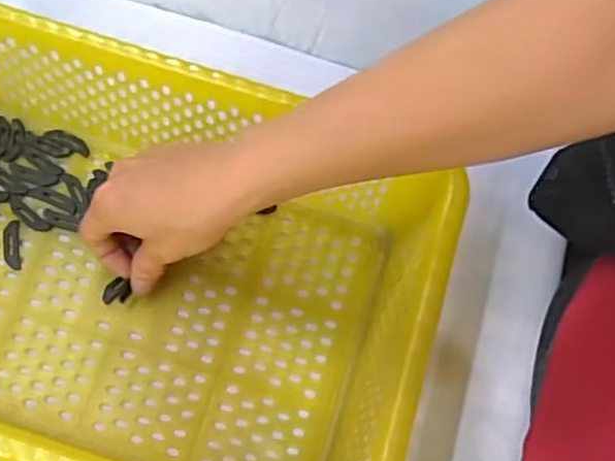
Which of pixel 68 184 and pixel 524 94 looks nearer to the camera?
pixel 524 94

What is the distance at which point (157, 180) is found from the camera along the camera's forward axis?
0.38 metres

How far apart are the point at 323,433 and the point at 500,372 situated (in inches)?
4.95

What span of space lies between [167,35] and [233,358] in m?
0.26

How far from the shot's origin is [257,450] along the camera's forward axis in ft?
1.40

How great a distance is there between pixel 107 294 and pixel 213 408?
10.3cm

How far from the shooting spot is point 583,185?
1.404ft

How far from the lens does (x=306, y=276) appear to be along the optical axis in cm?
48.1

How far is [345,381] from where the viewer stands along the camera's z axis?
1.485ft

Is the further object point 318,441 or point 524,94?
point 318,441

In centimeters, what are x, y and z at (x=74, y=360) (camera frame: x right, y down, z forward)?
(-15.0, 8.3, 43.3)

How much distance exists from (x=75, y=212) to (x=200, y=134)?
102 millimetres

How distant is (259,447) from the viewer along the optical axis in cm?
42.7

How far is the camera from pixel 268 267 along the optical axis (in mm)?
480

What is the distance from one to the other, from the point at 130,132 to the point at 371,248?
0.18 meters

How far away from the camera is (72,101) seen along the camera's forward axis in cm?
47.6

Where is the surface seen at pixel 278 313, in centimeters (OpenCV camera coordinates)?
(-2.0, 5.6, 46.7)

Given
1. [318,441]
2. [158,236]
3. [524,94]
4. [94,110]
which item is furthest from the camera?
[94,110]

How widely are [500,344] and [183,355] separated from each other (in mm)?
211

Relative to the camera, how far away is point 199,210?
1.220 feet

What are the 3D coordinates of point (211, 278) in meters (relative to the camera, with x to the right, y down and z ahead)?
(-0.066, 0.033, 0.470)

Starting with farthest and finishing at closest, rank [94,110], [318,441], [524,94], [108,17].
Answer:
1. [108,17]
2. [94,110]
3. [318,441]
4. [524,94]

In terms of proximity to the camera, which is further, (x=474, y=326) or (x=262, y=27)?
(x=262, y=27)
